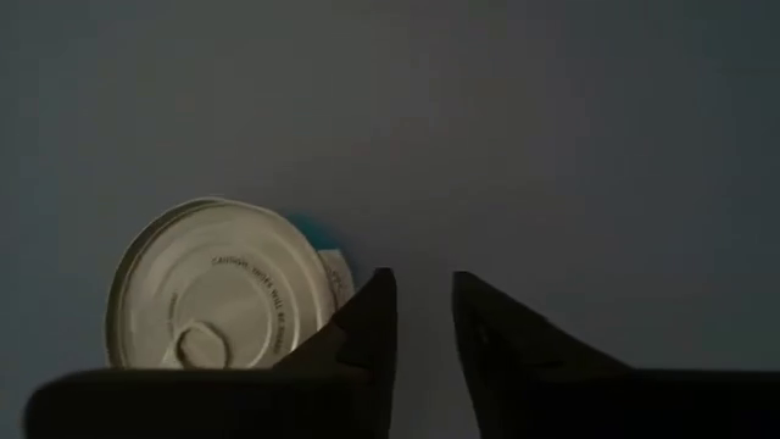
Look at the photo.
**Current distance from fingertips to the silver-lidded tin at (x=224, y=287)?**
approximately 5.9 centimetres

